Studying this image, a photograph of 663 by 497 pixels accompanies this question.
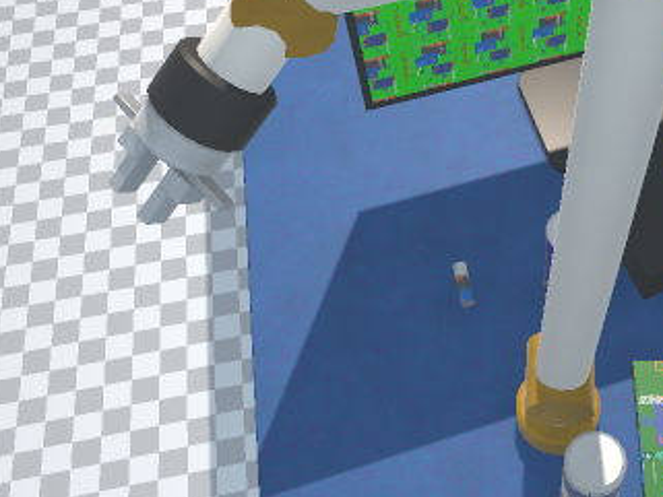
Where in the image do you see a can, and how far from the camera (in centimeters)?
(591, 479), 75.2 centimeters

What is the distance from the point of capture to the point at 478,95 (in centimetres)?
115.0

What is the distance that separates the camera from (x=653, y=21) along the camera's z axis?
408mm

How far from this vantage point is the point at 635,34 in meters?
0.42

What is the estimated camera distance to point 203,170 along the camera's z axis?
0.63 metres

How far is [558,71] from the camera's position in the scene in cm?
113.6

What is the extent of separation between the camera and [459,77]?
1004 millimetres
